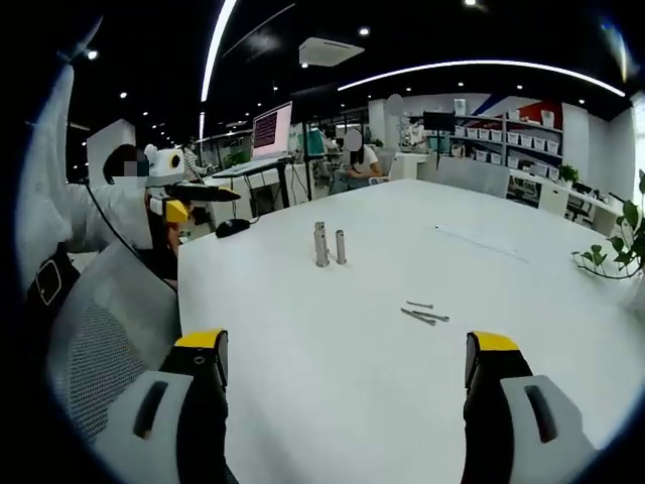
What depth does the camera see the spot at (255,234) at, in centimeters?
about 55 cm
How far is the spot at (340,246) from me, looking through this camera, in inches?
about 15 in
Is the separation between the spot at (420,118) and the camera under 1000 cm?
yes
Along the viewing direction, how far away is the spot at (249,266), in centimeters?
about 40 cm
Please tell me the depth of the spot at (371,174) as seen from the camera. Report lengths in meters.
about 2.21 m
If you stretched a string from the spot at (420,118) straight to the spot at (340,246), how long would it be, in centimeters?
about 577 cm
